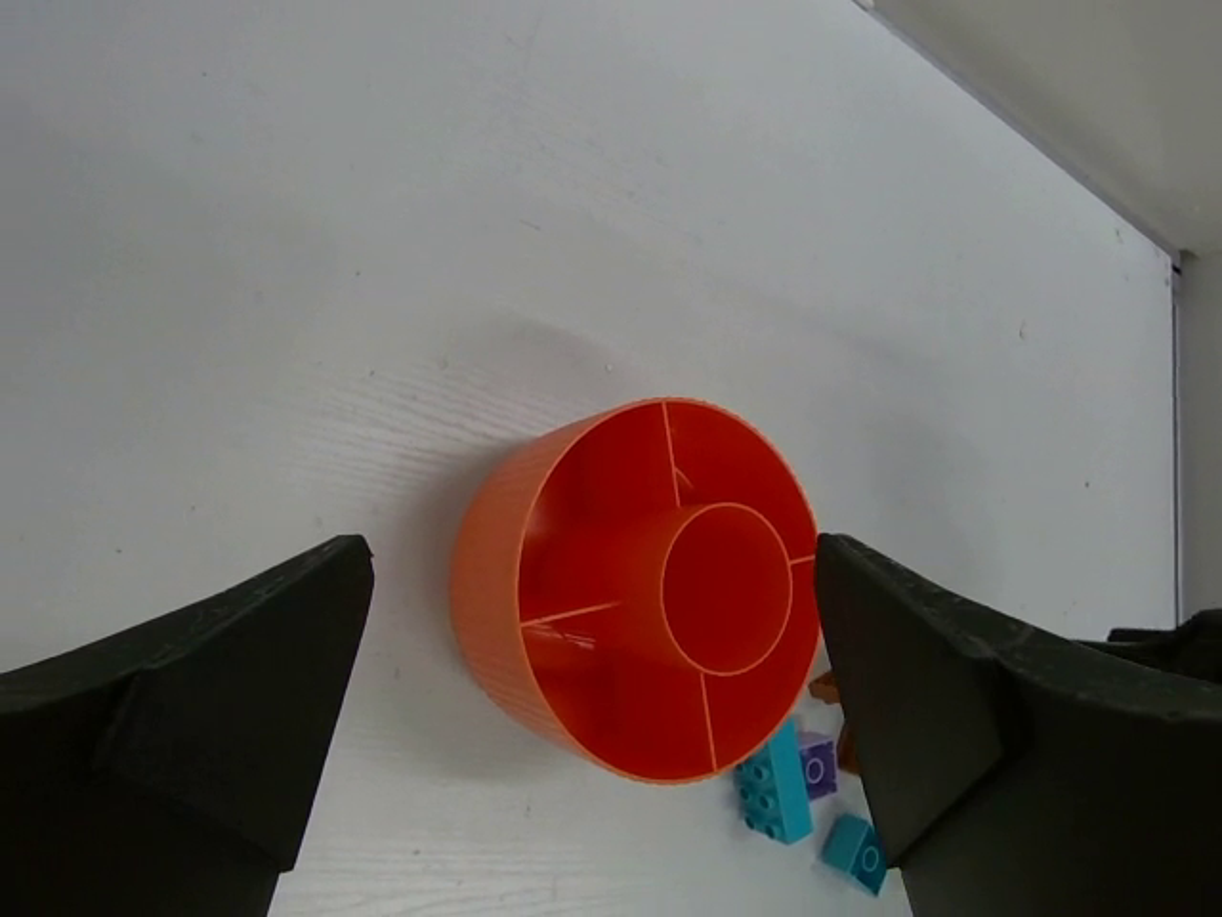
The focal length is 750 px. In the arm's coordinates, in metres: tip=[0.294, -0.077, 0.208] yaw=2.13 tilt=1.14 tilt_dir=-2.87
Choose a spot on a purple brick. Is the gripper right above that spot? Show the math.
Purple brick: at (816, 749)
Where the gripper would land: (362, 574)
Error right in the picture ~ 0.250 m
Error up in the picture ~ -0.094 m
Picture right, in the arm's axes = (cos(yaw), sin(yaw)) = (cos(2.13), sin(2.13)) = (-0.531, 0.848)
Picture up, in the arm's axes = (-sin(yaw), cos(yaw)) = (-0.848, -0.531)
Move = error right * picture right + error up * picture up = 0.250 * (-0.531, 0.848) + (-0.094) * (-0.848, -0.531) = (-0.053, 0.262) m
New position = tip + move = (0.294, -0.077) + (-0.053, 0.262) = (0.241, 0.185) m
Distance to move = sqrt((-0.053)**2 + 0.262**2) = 0.267 m
Lined up (within 0.02 m)? 0.267 >= 0.02, so no
